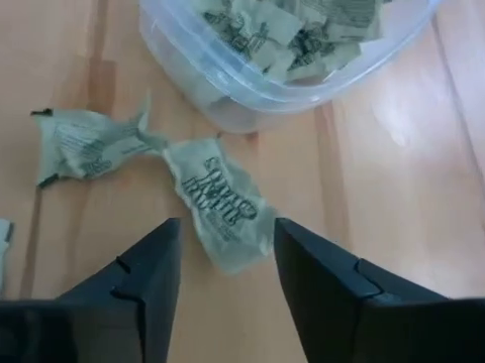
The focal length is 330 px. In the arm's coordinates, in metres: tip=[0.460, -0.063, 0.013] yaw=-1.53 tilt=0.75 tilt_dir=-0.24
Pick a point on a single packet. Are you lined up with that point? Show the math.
Single packet: pixel (222, 206)
Where the gripper would land, going straight down: (222, 243)
Error right in the picture ≈ 0.001 m
Error up in the picture ≈ 0.015 m
Picture right, in the arm's axes = (cos(yaw), sin(yaw)) = (cos(-1.53), sin(-1.53)) = (0.041, -0.999)
Picture up, in the arm's axes = (-sin(yaw), cos(yaw)) = (0.999, 0.041)
Move = error right × picture right + error up × picture up = 0.001 × (0.041, -0.999) + 0.015 × (0.999, 0.041) = (0.015, 0.000) m
New position = tip + move = (0.460, -0.063) + (0.015, 0.000) = (0.475, -0.063) m
Length of the move = √(0.015² + 0.000²) = 0.015 m
Lined up (within 0.02 m)? 0.015 < 0.02, so yes
